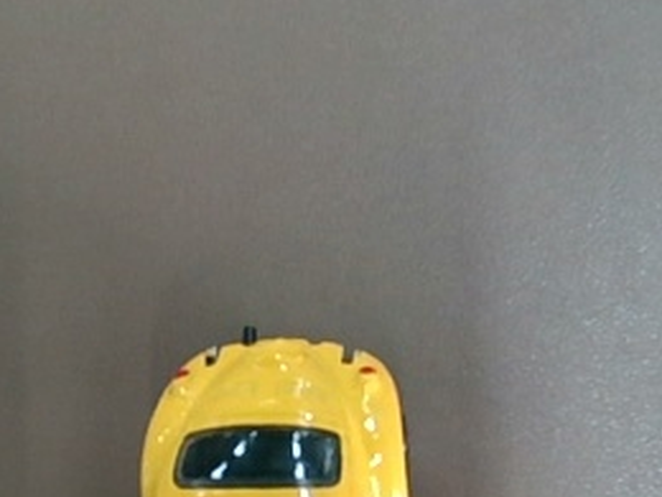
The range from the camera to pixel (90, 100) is 20cm.
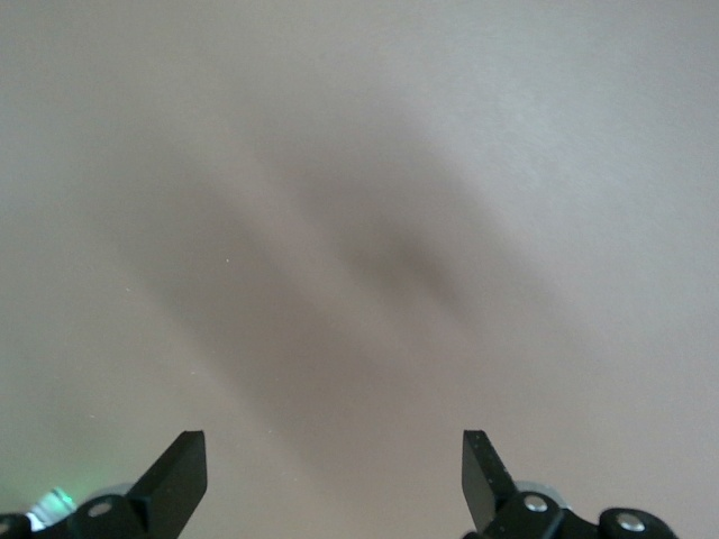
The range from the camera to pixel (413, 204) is 34cm.
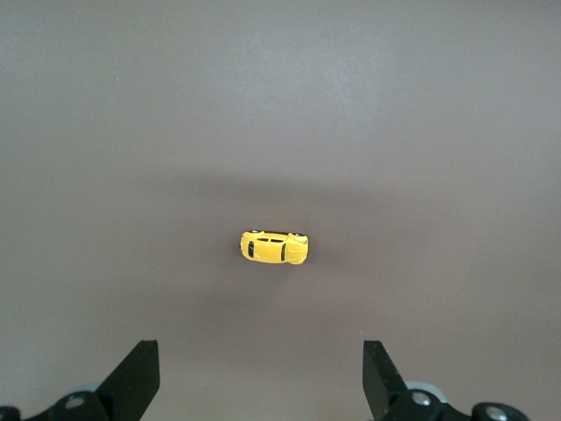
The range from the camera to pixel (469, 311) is 57cm.
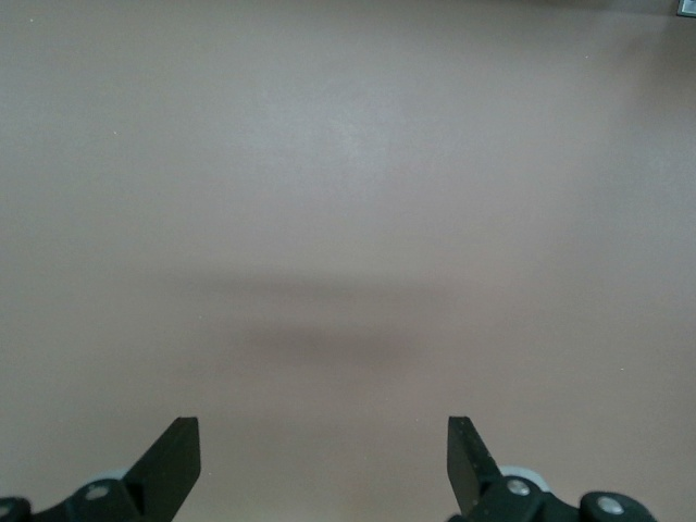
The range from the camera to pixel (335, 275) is 63cm.
